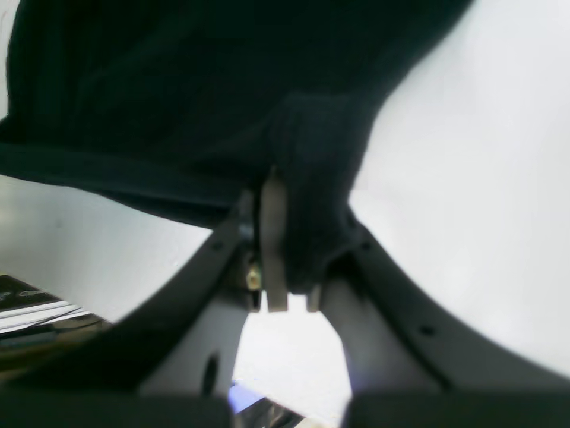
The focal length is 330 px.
- For this image, determine the depth of pixel (440,238).
- The camera is 16.8cm from pixel (440,238).
- Is the camera closer to pixel (451,70) than to pixel (276,337)? (Y/N)
- Y
- For the log: distance between pixel (301,372) and pixel (518,146)?
- 18.2cm
- Pixel (301,372) vs pixel (518,146), which is nearer the lens?
- Pixel (518,146) is nearer the lens.
- How far back from the lens is pixel (512,65)?
- It's about 14.5cm away.
